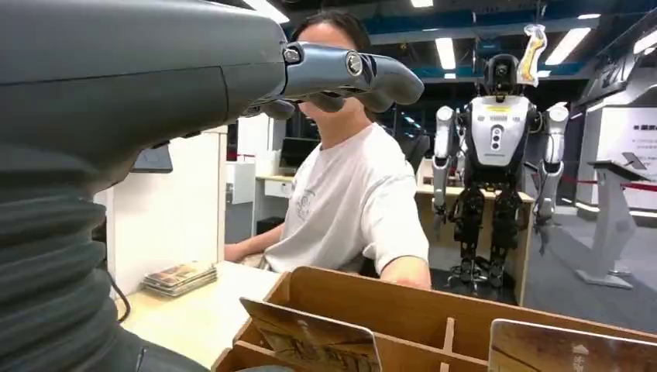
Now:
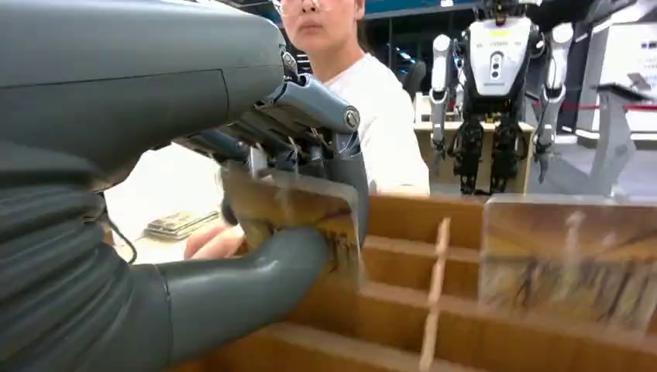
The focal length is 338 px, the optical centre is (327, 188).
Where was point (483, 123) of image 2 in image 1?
[483, 191]
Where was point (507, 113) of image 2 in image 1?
[508, 184]
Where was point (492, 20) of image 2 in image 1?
[492, 96]
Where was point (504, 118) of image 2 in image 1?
[505, 189]
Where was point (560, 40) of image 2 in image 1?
[557, 119]
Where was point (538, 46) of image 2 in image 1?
[536, 122]
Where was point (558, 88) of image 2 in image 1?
[557, 163]
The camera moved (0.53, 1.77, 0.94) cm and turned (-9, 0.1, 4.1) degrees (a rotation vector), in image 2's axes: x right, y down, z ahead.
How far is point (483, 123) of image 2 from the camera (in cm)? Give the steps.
Same point in image 1: (483, 191)
Lens distortion: small
Without the rotation = (483, 191) rotated by (9, -0.1, -4.1) degrees = (482, 126)
Parallax in y = 126 - 123 = 3 px, too small to triangulate
Depth: about 190.2 cm
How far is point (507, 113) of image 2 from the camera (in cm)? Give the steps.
Same point in image 1: (508, 184)
Lens distortion: small
Without the rotation = (508, 184) rotated by (9, -0.1, -4.1) degrees = (508, 117)
Parallax in y = 117 - 113 = 4 px, too small to triangulate
Depth: about 182.7 cm
